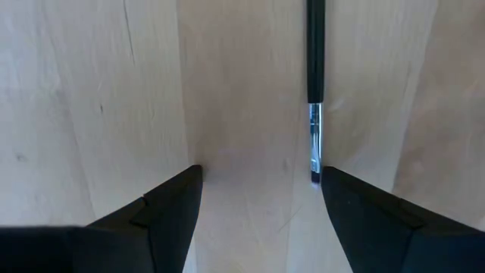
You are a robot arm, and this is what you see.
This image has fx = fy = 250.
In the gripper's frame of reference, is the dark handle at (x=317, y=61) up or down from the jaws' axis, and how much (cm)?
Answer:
up 4.9 cm
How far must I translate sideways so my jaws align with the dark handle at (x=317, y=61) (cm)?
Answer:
right 1.7 cm
